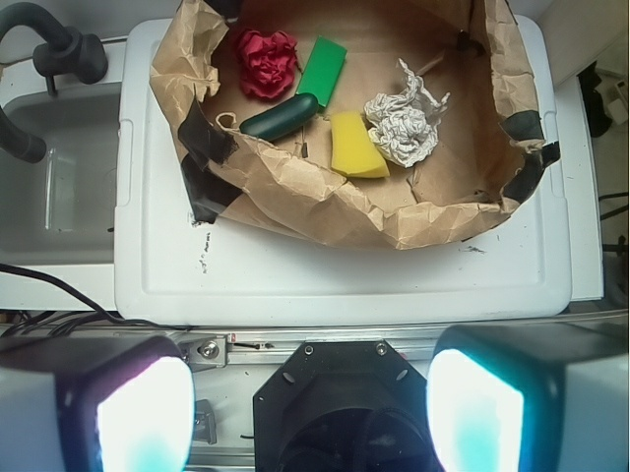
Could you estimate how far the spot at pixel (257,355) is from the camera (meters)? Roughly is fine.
The camera sees the spot at pixel (257,355) at a depth of 0.27 meters.
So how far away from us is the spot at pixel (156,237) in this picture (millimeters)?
From where the picture was taken, the spot at pixel (156,237) is about 276 millimeters away.
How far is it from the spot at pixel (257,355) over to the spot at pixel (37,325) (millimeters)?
distance from the spot at pixel (257,355) to the spot at pixel (37,325) is roughly 207 millimeters
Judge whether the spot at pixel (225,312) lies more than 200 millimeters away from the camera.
Yes.
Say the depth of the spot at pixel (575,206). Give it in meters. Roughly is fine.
The distance between the lens and the spot at pixel (575,206) is 0.28 meters.
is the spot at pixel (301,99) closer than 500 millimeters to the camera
Yes.
